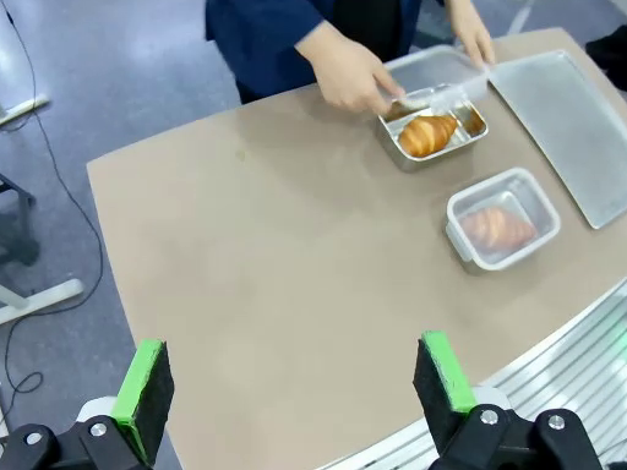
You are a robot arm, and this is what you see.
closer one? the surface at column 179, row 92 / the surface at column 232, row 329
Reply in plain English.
From the camera's viewpoint, the closer of the surface at column 179, row 92 and the surface at column 232, row 329 is the surface at column 232, row 329.
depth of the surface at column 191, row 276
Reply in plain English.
From the viewpoint of this photo, the surface at column 191, row 276 is 64.3 centimetres away.
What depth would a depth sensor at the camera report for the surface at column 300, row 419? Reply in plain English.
From where the picture was taken, the surface at column 300, row 419 is about 57.8 centimetres away.
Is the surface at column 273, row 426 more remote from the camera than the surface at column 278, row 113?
no
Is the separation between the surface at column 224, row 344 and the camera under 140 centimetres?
yes
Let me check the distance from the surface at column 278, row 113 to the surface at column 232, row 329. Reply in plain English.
The surface at column 278, row 113 and the surface at column 232, row 329 sit about 38.9 centimetres from each other.
